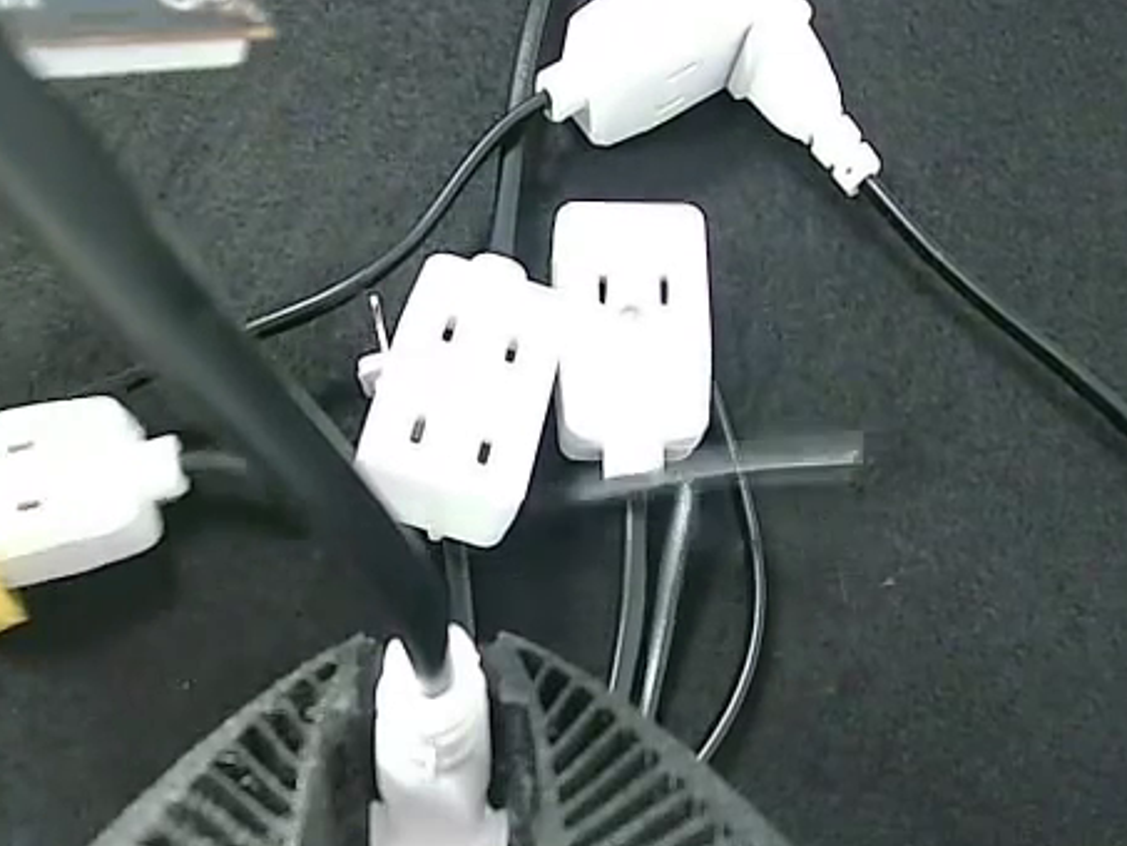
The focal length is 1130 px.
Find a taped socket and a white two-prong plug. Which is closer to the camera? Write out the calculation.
Taped socket: pixel (628, 329), depth ≈ 21.2 cm
White two-prong plug: pixel (431, 775), depth ≈ 11.9 cm
Compare the depths: 11.9 < 21.2
Answer: white two-prong plug
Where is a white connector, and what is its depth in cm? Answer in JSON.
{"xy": [685, 38], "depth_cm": 23.0}
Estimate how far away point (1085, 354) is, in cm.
23.3
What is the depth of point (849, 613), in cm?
21.8
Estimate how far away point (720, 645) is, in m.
0.216
